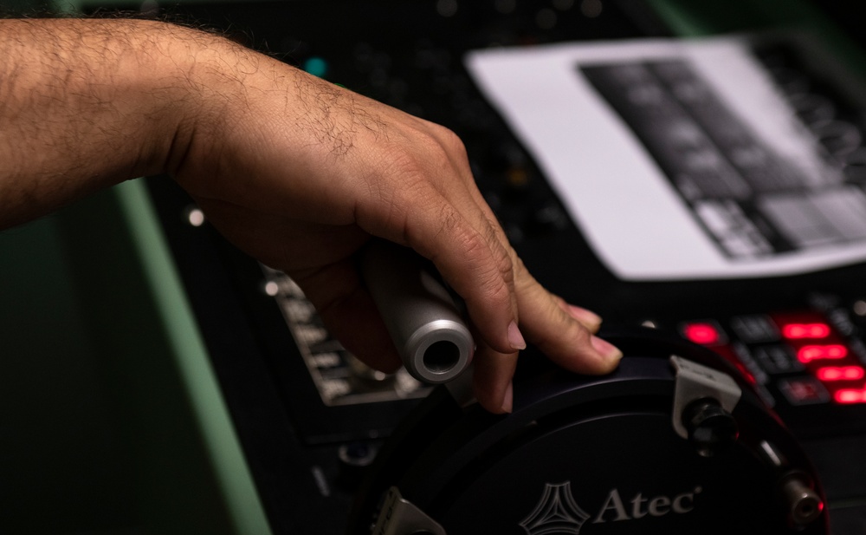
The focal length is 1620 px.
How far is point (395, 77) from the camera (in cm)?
108.3
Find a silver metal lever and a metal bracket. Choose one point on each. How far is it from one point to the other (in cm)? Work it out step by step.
Silver metal lever: at (416, 312), depth: about 63.9 cm
Metal bracket: at (700, 388), depth: about 67.3 cm
Offset in the image plane: about 12.2 cm
Depth offset = 67.3 - 63.9 = 3.4 cm
Total distance = sqrt(offset in the image plane^2 + depth offset^2) = sqrt(12.2^2 + 3.4^2) = 12.7 cm
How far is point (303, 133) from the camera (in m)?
0.668
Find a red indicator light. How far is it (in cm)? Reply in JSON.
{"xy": [821, 353], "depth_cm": 88.3}
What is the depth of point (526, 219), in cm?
96.6
